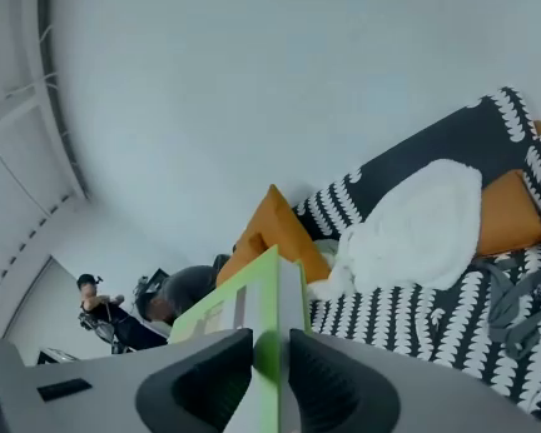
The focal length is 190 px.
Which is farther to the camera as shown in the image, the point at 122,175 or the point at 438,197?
the point at 122,175

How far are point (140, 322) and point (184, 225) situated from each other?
55.31 inches

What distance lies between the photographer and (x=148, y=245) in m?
2.743

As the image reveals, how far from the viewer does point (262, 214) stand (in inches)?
30.68

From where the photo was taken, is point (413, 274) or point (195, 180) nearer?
point (413, 274)

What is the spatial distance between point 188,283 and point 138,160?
100.2cm

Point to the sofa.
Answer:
(455, 289)

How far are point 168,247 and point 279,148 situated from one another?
238.2 cm

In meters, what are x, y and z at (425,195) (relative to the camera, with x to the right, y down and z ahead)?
(0.392, -0.061, 0.405)

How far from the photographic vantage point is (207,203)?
120.6 centimetres

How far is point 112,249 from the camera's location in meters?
2.444

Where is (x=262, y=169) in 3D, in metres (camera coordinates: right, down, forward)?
(-0.035, -0.205, 0.820)

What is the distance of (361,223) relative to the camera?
0.627m

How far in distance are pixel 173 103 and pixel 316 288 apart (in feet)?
3.323

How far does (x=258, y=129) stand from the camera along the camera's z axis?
689 mm

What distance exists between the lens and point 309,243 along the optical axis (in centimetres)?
68.6

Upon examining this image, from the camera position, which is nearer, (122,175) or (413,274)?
(413,274)

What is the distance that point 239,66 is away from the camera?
54.4 cm
